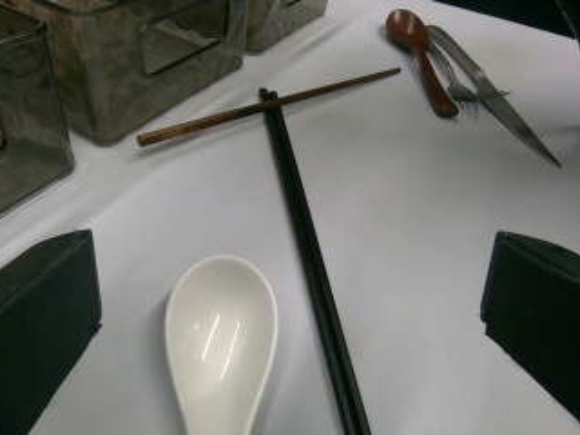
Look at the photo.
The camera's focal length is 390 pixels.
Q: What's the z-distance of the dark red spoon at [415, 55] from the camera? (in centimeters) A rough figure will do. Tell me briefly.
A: Measured from the camera, the dark red spoon at [415, 55] is 37cm away.
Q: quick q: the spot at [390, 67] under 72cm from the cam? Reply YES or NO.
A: YES.
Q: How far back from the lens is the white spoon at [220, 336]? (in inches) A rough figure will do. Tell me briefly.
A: The distance from the camera to the white spoon at [220, 336] is 6in.
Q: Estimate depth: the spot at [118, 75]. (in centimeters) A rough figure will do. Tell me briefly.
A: From the lens, the spot at [118, 75] is about 20cm away.
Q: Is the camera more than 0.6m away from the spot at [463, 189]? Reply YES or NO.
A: NO.
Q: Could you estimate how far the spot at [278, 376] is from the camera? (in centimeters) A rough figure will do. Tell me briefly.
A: In camera coordinates, the spot at [278, 376] has a depth of 15cm.
